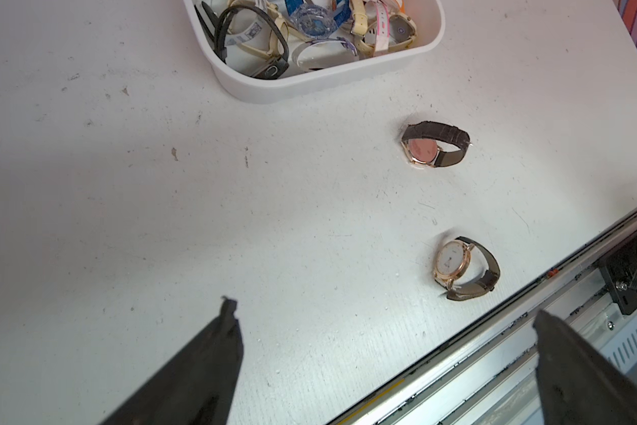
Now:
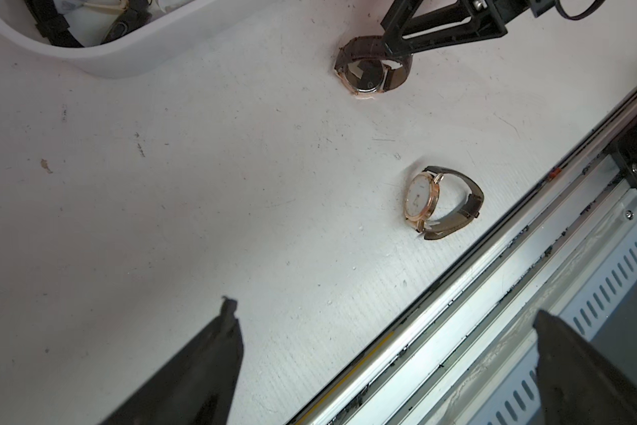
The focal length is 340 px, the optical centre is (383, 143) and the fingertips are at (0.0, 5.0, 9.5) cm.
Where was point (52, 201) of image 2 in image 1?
[171, 183]
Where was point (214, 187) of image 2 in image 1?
[293, 207]
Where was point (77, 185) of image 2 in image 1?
[192, 176]
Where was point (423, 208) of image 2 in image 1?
[454, 270]
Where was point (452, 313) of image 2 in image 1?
[456, 375]
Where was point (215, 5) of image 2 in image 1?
[340, 74]
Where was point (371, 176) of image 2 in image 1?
[412, 233]
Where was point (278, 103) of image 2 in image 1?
[353, 153]
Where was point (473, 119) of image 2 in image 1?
[496, 208]
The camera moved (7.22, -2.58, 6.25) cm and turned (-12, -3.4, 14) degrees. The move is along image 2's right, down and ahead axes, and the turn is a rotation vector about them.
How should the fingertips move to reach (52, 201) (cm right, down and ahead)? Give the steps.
In image 1: (171, 183)
Lens distortion: small
With the camera's turn undone = (171, 183) rotated by (12, 3.4, -14) degrees = (208, 157)
Shift in x = 208 - 52 = 156 px
Pixels from centre = 208 - 383 = -175 px
Depth = (focal length * move right - pixels from centre * move ahead) / shift = (340 * 7.22 - (-175) * 6.25) / 156 = (2454.8 - (-1093.75)) / 156 = 3548.55 / 156 = 22.7 cm
Right of the camera: about -22.2 cm
Down from the camera: about 3.7 cm
From the fingertips = (right, down, depth) - fingertips = (-22.2, 3.7, 22.7) - (0.0, 5.0, 9.5) = (-22.2, -1.3, 13.2) cm
Between the fingers? no
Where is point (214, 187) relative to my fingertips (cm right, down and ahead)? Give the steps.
In image 1: (293, 207)
Lens distortion: small
With the camera's turn undone = (293, 207) rotated by (12, 3.4, -14) degrees = (325, 152)
Shift in x = 325 - 214 = 111 px
Pixels from centre = 325 - 383 = -58 px
Depth = (focal length * move right - pixels from centre * move ahead) / shift = (340 * 7.22 - (-58) * 6.25) / 111 = (2454.8 - (-362.5)) / 111 = 2817.3 / 111 = 25.4 cm
Right of the camera: about -12.6 cm
Down from the camera: about 3.1 cm
From the fingertips = (right, down, depth) - fingertips = (-12.6, 3.1, 25.4) - (0.0, 5.0, 9.5) = (-12.6, -1.9, 15.9) cm
Between the fingers? no
